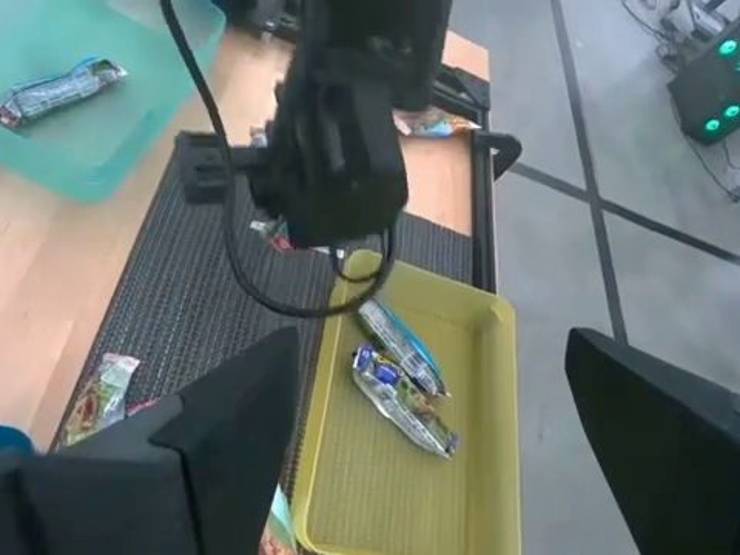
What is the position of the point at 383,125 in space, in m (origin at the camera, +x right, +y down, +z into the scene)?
(0.007, -0.080, 0.262)

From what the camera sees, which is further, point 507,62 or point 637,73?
point 637,73

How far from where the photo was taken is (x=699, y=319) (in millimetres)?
2201

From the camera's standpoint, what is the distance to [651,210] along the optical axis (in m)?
2.465

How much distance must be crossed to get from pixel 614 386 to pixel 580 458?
173.2 centimetres

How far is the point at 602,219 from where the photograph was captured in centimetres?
224.1

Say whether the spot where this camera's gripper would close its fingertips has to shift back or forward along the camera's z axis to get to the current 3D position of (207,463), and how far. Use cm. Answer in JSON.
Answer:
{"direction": "back", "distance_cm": 4.1}

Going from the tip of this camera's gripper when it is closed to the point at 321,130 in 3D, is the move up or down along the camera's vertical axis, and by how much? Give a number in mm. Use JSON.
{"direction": "up", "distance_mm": 97}

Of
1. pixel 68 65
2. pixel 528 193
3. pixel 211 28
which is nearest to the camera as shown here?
pixel 68 65

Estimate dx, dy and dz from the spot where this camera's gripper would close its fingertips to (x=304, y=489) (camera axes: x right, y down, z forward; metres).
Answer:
(-0.062, 0.140, 0.263)

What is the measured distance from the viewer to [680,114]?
10.317ft

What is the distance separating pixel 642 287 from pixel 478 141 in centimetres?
179.2

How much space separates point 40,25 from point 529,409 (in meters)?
1.542

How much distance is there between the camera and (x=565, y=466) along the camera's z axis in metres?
1.554

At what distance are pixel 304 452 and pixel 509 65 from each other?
2.572 meters

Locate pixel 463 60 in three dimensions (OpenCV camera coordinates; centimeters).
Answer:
(14.9, -34.5, 78.3)

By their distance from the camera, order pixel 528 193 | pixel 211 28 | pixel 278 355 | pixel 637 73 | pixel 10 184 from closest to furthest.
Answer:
pixel 278 355
pixel 10 184
pixel 211 28
pixel 528 193
pixel 637 73

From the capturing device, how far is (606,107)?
108.41 inches

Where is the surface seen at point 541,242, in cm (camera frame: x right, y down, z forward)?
(69.8, -14.1, 199.6)

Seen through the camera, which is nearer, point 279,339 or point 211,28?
point 279,339

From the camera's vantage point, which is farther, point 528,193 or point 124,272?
point 528,193

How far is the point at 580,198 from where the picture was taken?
224.9cm

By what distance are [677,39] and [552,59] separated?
1612mm

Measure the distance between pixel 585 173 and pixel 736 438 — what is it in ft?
8.394

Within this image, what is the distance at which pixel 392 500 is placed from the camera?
1.456 feet

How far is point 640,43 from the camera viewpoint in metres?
3.365

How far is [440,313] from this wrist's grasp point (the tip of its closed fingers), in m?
0.433
